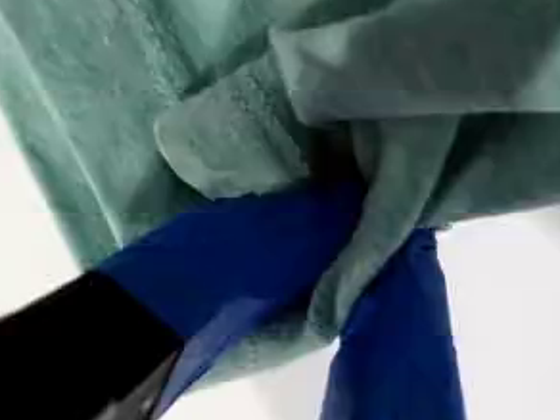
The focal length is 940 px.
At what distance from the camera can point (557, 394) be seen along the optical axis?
19.8 centimetres

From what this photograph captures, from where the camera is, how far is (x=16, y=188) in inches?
12.11

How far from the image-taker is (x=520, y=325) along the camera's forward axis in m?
0.196

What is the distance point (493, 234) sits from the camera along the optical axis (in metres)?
0.190
